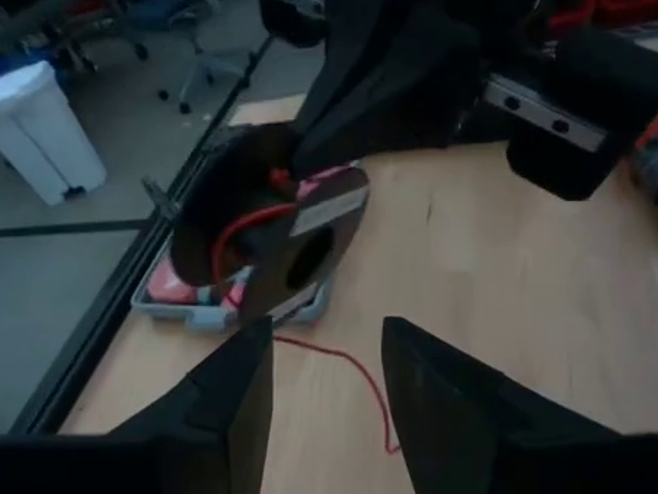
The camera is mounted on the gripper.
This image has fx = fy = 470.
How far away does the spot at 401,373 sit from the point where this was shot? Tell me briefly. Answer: Close to 9.2 centimeters.
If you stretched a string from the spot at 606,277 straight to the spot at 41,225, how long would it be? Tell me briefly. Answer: approx 258.6 centimeters
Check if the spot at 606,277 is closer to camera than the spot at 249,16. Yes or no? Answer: yes
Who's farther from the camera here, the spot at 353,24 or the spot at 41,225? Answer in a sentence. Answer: The spot at 41,225 is farther.
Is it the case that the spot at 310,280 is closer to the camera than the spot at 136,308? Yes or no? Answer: yes
